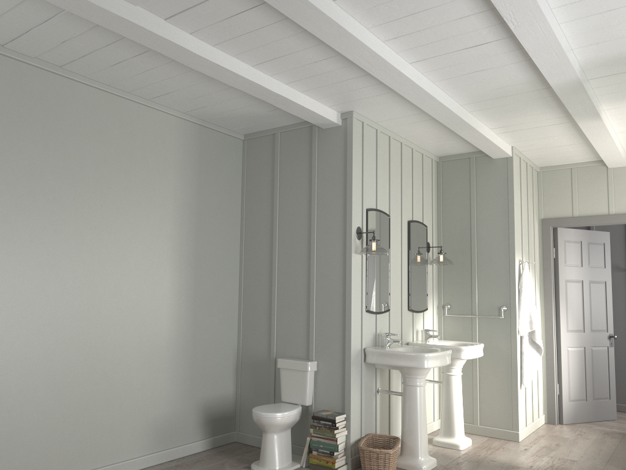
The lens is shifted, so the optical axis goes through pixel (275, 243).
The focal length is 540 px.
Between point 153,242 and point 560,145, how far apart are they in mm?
3929

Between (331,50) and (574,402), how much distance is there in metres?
4.79

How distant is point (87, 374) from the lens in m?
3.69

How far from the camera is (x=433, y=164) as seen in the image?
18.4 feet

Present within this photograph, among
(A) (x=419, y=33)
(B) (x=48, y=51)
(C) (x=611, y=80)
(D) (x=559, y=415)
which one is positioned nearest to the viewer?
(A) (x=419, y=33)

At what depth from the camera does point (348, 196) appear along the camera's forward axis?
4281 mm

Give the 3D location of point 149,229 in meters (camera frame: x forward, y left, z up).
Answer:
(4.15, 0.97, 0.11)

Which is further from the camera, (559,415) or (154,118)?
(559,415)

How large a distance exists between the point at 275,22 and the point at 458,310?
362 cm

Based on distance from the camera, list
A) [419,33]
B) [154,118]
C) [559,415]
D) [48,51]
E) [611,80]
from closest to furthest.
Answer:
[419,33] → [48,51] → [611,80] → [154,118] → [559,415]

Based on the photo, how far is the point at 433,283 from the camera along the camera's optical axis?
17.9ft

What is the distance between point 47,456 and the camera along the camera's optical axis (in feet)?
11.3

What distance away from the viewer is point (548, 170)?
5971 millimetres

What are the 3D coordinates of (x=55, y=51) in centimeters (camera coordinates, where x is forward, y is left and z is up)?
(337, 137, 120)

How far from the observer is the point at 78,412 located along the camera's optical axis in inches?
143

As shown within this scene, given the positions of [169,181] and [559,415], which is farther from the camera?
[559,415]

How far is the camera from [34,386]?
3392mm

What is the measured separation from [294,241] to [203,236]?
78cm

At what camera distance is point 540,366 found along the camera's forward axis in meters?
5.76

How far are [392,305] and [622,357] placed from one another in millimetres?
3717

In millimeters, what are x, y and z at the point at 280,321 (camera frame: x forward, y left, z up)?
(4604, -43, -665)

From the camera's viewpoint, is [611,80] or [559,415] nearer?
[611,80]

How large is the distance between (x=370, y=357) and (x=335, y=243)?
93cm
